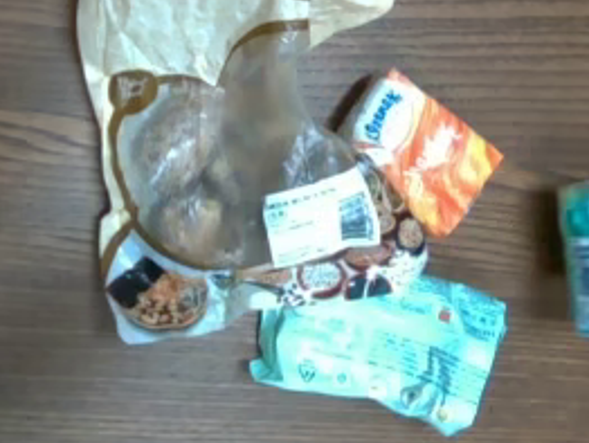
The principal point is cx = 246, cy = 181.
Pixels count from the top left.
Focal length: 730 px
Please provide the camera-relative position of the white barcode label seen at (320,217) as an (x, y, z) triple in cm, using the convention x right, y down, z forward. [3.2, 1.5, 30.9]
